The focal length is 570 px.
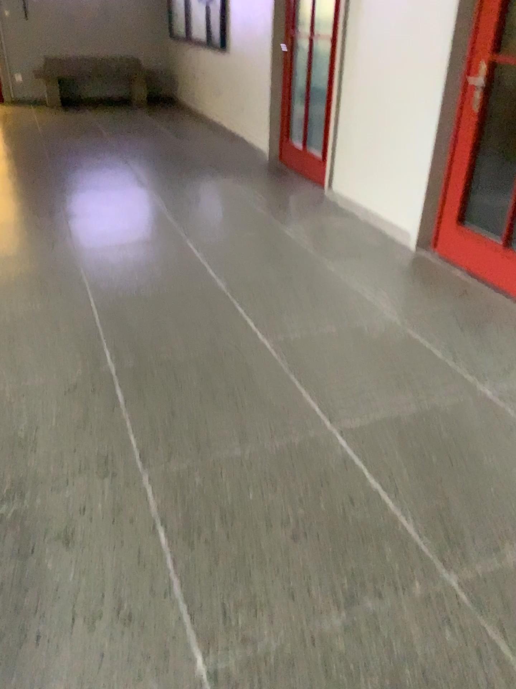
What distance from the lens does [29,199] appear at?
433 cm

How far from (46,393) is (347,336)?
132 cm

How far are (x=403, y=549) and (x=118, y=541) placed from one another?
80cm

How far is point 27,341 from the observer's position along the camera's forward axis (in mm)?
2531

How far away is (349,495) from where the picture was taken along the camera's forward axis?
5.84ft

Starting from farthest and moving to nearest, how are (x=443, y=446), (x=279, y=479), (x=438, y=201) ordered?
(x=438, y=201), (x=443, y=446), (x=279, y=479)

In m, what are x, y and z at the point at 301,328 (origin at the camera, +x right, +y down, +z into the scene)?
(0.21, -0.04, 2.69)

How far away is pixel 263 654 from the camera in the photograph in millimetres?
1330

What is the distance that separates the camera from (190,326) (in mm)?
2680

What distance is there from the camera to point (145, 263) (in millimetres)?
3301

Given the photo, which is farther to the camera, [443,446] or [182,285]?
[182,285]

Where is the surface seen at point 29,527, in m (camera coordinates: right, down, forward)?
(-0.66, 0.55, 1.65)

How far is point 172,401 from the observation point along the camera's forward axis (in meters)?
2.17

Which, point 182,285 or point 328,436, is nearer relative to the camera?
point 328,436

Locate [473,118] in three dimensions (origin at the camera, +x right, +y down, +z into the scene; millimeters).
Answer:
(1235, -1248, 3258)

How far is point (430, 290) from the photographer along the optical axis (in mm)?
3076

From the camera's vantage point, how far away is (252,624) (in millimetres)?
1394

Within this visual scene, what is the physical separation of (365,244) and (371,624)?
2.61 m

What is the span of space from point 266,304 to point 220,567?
62.3 inches

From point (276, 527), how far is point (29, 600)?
0.68m

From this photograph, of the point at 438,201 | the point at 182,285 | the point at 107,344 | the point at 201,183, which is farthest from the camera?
the point at 201,183

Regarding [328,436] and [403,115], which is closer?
[328,436]

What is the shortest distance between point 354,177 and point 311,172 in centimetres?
81
